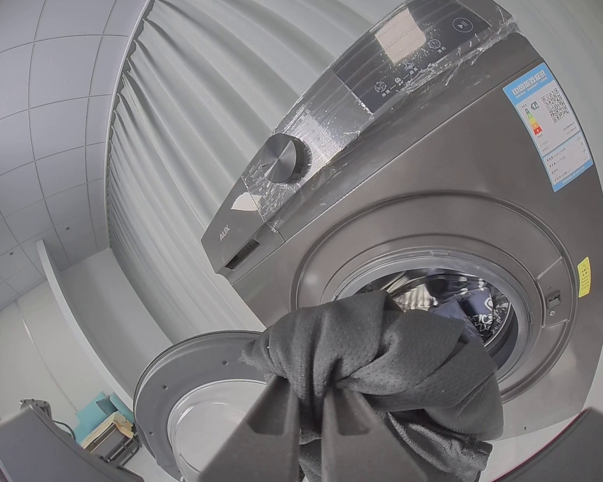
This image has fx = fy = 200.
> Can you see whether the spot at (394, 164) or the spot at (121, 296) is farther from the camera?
Comparing how far the spot at (394, 164) and the spot at (121, 296) are from the camera, the farther is the spot at (121, 296).
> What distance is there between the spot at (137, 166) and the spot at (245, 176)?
The real-world distance between the spot at (137, 166) and the spot at (245, 176) is approximately 6.1 feet.
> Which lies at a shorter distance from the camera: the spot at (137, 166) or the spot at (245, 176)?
Weighing the spot at (137, 166) against the spot at (245, 176) for camera distance, the nearer is the spot at (245, 176).
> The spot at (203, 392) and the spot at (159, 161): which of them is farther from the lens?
In terms of distance to the camera, between the spot at (203, 392) and the spot at (159, 161) the larger belongs to the spot at (159, 161).
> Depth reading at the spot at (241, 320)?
From the viewpoint of this photo, the spot at (241, 320) is 4.6 feet away.
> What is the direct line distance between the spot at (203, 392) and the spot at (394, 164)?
The spot at (203, 392) and the spot at (394, 164) sit about 1.5 feet from each other.
